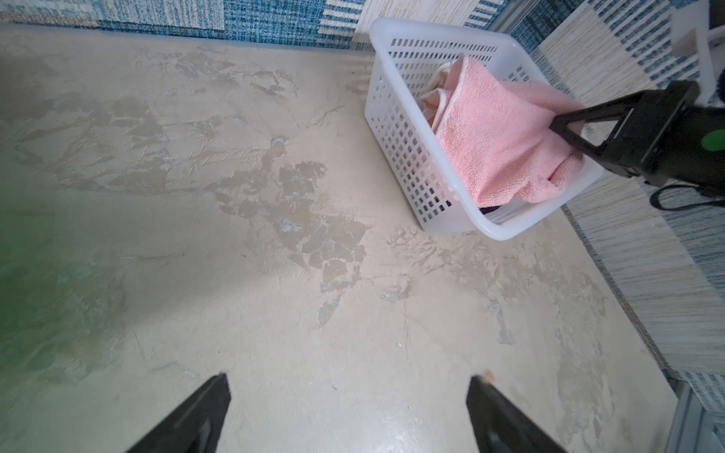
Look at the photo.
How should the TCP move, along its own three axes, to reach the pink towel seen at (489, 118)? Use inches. Right: 6.8 inches, then up: 2.1 inches, then forward: 10.2 inches.
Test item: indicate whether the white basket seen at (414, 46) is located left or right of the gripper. Right.
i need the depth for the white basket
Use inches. About 13.2 inches.
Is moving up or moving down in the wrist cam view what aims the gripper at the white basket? Up.
